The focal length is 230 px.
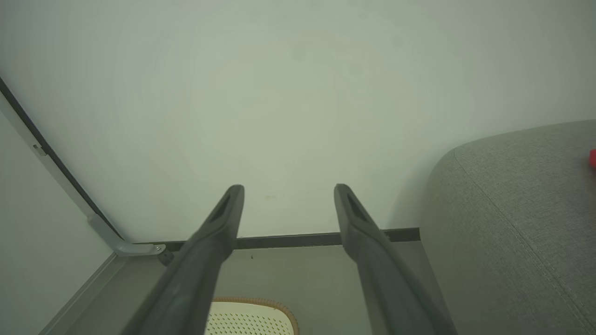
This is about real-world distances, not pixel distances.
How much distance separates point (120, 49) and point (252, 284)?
655mm

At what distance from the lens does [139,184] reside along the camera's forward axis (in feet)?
2.264

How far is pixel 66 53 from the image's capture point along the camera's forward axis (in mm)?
495

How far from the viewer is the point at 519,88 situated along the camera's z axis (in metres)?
0.392

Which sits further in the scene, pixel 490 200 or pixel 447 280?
pixel 447 280

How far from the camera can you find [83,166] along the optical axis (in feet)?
2.255

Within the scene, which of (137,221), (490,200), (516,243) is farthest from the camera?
(137,221)

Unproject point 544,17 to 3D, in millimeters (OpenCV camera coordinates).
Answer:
(387, -266, 330)

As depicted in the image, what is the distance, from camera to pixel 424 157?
19.68 inches

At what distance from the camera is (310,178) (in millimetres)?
579

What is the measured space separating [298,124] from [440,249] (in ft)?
1.209

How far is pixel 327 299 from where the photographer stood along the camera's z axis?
56.0 cm

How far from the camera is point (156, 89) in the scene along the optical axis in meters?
0.514

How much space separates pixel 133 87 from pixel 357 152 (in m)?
0.544

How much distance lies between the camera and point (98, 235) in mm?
760

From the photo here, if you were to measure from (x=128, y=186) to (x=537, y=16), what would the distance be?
1.020m

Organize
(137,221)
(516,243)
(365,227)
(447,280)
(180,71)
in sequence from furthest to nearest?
(137,221)
(180,71)
(447,280)
(516,243)
(365,227)

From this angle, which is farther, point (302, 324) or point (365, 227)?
point (302, 324)

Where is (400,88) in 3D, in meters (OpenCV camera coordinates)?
(0.192, -0.186, 0.432)

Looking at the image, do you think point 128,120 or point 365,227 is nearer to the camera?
point 365,227

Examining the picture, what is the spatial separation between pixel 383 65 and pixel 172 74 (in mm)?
439

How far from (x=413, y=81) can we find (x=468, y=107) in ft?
0.391

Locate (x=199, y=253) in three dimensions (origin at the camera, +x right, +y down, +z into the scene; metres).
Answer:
(-0.033, 0.022, 0.075)
